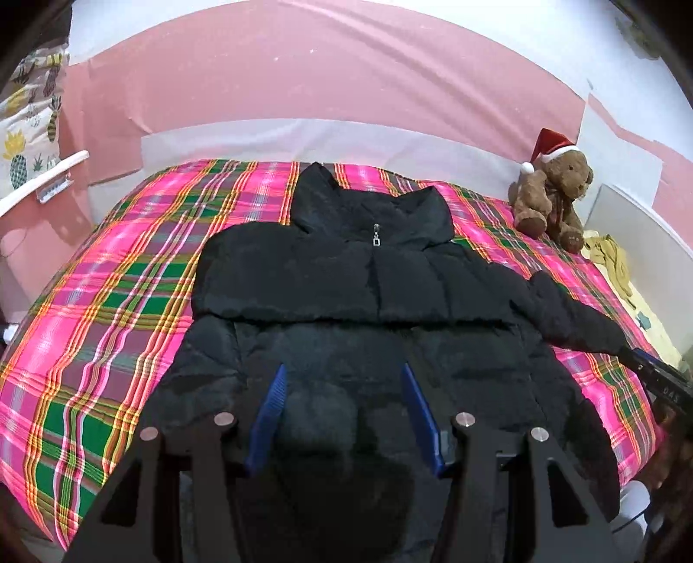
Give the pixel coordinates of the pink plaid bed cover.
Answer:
(108, 303)

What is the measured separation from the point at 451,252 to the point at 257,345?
35.4 centimetres

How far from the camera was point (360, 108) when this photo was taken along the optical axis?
2.186ft

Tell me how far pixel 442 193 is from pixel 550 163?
0.44 meters

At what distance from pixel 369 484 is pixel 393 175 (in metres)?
0.85

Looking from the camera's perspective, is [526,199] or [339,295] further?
[526,199]

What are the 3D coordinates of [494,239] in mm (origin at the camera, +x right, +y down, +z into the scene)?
(404, -155, 614)

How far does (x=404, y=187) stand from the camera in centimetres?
76.1

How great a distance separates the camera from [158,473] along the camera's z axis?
0.158ft

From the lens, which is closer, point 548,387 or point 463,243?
point 548,387

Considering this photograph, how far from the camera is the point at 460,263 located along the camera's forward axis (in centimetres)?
38.1

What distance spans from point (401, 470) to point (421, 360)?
0.12 m

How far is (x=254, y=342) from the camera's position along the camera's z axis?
235mm

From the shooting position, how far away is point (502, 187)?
0.85m

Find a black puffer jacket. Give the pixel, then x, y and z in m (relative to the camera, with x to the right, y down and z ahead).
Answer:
[360, 299], at (0.019, 0.002, 0.285)

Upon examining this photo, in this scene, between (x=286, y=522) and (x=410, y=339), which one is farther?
(x=410, y=339)

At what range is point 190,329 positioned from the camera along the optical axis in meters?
0.23

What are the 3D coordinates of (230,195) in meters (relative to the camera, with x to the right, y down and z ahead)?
(-0.257, -0.236, 0.541)

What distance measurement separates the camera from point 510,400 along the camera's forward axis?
0.694 ft
